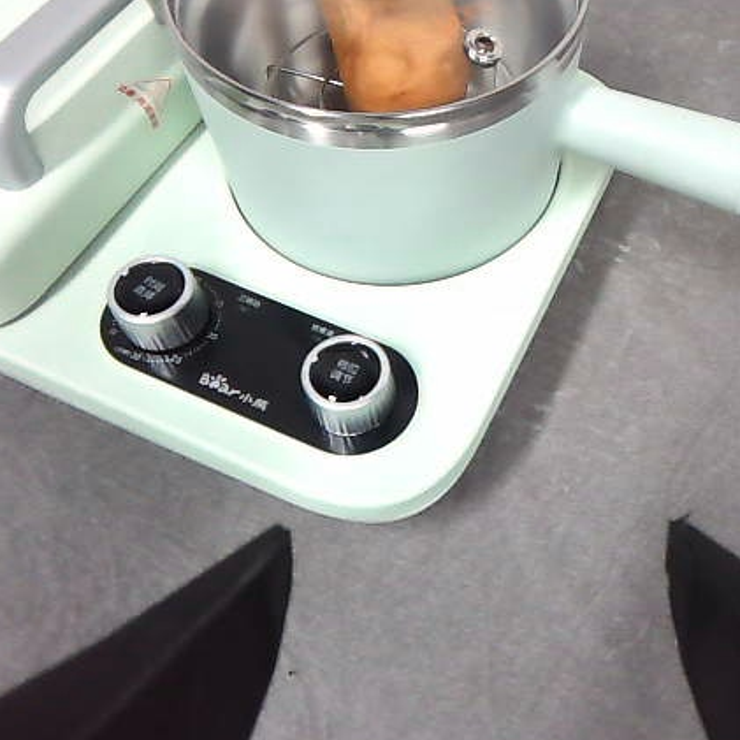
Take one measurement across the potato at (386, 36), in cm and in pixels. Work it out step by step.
True size ≈ 5.1 cm
Edges: (334, 47), (460, 21)
Size in pixels = √((460 - 334)² + (47 - 21)²) = 129 px
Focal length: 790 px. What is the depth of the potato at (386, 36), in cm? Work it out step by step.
Distance from the camera = focal length × true size / size in pixels = 790 × 5.1 / 129 = 31.2 cm
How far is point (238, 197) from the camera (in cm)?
33.8
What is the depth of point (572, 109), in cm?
30.6
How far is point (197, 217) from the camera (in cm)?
35.1
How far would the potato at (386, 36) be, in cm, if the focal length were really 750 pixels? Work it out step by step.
Distance from the camera = focal length × true size / size in pixels = 750 × 5.1 / 129 = 29.7 cm
